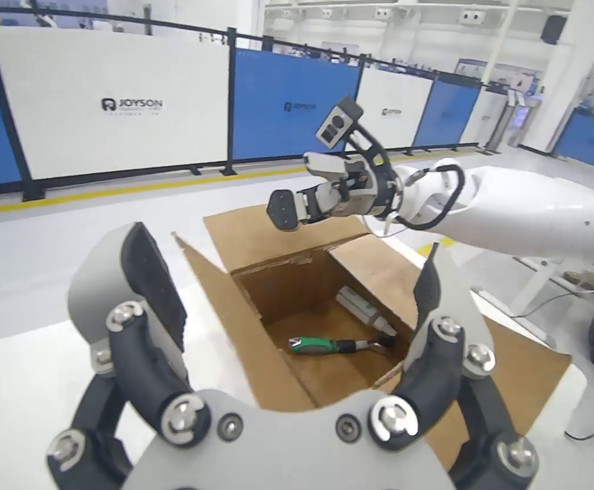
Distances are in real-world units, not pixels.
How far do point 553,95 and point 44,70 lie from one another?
665.1cm

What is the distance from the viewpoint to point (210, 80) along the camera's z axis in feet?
7.039

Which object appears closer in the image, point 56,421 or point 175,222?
point 56,421

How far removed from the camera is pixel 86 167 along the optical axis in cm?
199.1

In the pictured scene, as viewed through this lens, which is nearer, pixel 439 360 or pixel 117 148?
pixel 439 360

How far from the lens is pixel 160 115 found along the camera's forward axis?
2.073 meters

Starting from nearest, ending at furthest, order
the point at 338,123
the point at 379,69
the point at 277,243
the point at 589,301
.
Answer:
the point at 338,123
the point at 277,243
the point at 589,301
the point at 379,69

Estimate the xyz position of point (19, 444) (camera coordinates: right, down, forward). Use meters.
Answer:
(-0.359, 0.260, 0.330)

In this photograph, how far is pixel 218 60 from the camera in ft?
6.866

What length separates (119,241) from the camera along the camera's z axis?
0.087m

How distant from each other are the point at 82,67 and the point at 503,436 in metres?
2.463

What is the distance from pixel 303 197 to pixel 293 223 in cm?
3.9

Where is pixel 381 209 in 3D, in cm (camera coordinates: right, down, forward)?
(11.0, -4.6, 36.5)

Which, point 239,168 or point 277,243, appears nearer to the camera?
point 277,243

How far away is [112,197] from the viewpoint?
6.729 feet

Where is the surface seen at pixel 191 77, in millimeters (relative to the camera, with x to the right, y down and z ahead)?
(-821, -1305, 2053)

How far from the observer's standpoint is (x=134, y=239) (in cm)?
9.2

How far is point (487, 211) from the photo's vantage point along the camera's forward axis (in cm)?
34.7

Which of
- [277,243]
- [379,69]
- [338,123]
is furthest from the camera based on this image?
[379,69]

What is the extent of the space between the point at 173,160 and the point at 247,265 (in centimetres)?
226.8

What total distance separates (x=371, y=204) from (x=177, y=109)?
2299mm

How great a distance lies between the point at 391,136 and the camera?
379.1 cm

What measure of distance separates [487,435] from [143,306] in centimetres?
9.7
